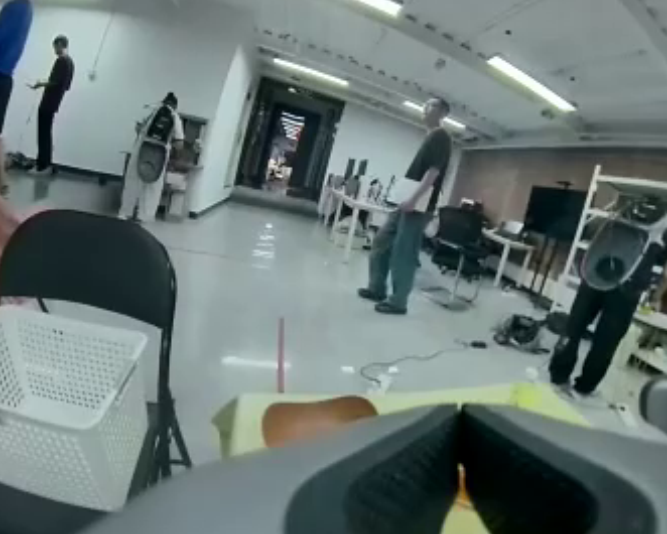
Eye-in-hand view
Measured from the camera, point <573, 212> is 10 ft away.
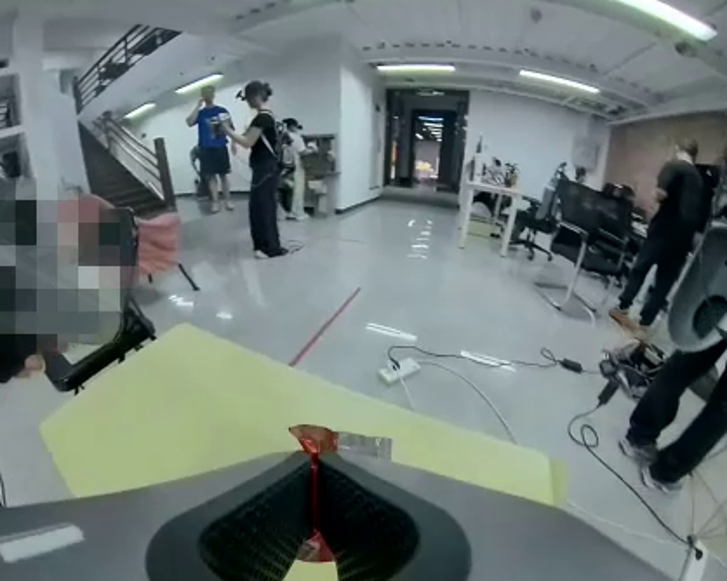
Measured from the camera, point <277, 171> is 7 ft away.
